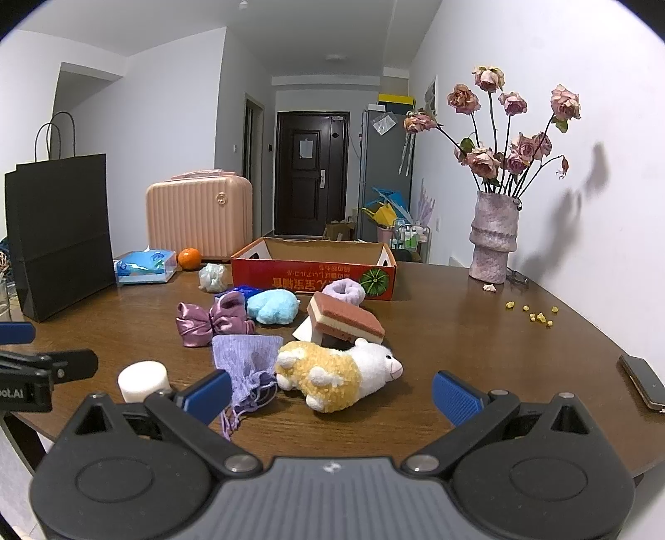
The camera sees the red cardboard box @ x=312, y=277 at a depth of 59.6 centimetres.
The z-distance from the camera to the spot at x=497, y=161 is 54.5 centimetres.
Of the two, the spot at x=584, y=313 and the lilac drawstring pouch @ x=245, y=360, the one nearest the camera is the lilac drawstring pouch @ x=245, y=360.
Between the pink layered sponge @ x=347, y=324 and the spot at x=323, y=113, the lens is nearest to the pink layered sponge @ x=347, y=324.
The depth of the lilac scrunchie @ x=344, y=289 is 52.7 centimetres.
From the viewpoint of this photo, the purple satin bow @ x=210, y=318 is 42.2 centimetres away.
